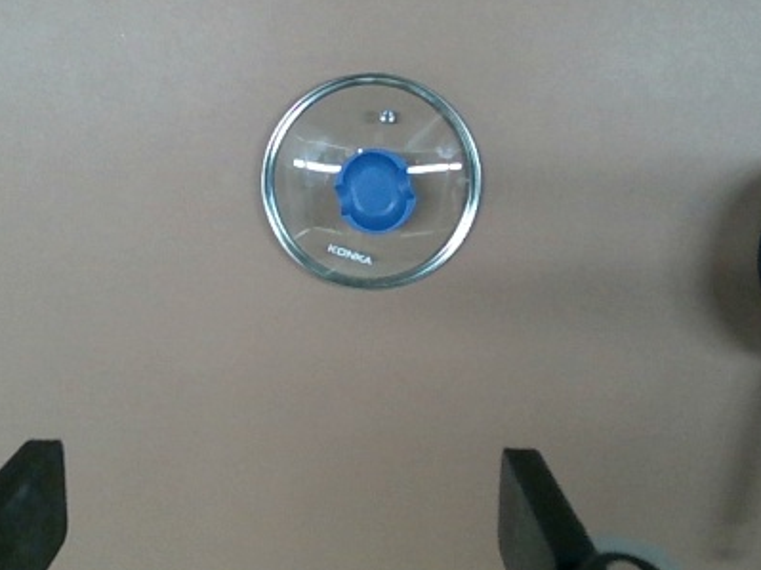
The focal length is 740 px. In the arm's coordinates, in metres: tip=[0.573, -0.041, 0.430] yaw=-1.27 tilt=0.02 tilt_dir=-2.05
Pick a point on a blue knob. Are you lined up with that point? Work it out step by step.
Blue knob: at (372, 183)
Where the gripper would land: (309, 232)
Offset right in the picture ≈ 0.048 m
Offset up in the picture ≈ 0.042 m
Picture right, in the arm's axes = (cos(yaw), sin(yaw)) = (cos(-1.27), sin(-1.27)) = (0.296, -0.955)
Picture up, in the arm's axes = (-sin(yaw), cos(yaw)) = (0.955, 0.296)
Move = offset right · picture right + offset up · picture up = 0.048 · (0.296, -0.955) + 0.042 · (0.955, 0.296) = (0.054, -0.033) m
Target = tip + move = (0.573, -0.041) + (0.054, -0.033) = (0.627, -0.074) m
Distance to move = √(0.054² + (-0.033)²) = 0.063 m
Lined up (within 0.02 m)? 0.063 ≥ 0.02, so no
